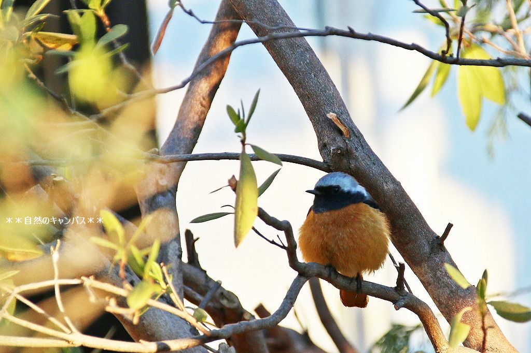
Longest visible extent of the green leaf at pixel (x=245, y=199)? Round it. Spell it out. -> Three inches
